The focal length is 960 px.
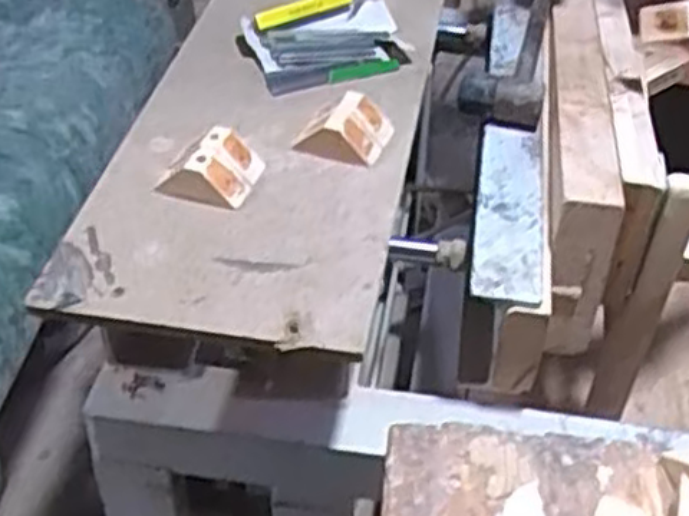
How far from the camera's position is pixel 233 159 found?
87.6cm

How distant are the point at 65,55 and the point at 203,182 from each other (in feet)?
1.723

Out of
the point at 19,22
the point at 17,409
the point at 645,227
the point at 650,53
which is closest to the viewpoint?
the point at 645,227

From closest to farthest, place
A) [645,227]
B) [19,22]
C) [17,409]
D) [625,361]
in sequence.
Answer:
[645,227]
[625,361]
[19,22]
[17,409]

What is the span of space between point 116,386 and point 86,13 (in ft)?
2.242

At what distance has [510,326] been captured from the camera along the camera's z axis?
32.41 inches

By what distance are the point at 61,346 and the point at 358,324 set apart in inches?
40.73

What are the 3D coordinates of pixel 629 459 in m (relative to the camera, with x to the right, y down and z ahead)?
(0.220, 0.156, 0.729)

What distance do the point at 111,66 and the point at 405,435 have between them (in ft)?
2.586

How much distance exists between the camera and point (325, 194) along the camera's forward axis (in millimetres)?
882

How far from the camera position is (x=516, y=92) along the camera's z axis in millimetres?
971

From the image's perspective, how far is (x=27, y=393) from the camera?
1.668m

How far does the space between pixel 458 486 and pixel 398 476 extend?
0.148 ft

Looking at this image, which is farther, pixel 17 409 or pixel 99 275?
pixel 17 409

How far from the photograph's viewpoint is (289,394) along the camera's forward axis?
2.842 ft

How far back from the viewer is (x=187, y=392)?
88.7cm

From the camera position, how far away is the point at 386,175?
0.898 m

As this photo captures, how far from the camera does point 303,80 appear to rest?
1.016 metres

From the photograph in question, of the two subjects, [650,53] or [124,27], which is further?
[124,27]

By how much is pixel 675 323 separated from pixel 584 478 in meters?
0.784

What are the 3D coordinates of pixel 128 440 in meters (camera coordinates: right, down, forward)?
(-0.196, 0.166, 0.877)

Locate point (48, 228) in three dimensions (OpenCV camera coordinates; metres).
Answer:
(-0.334, -0.033, 1.095)
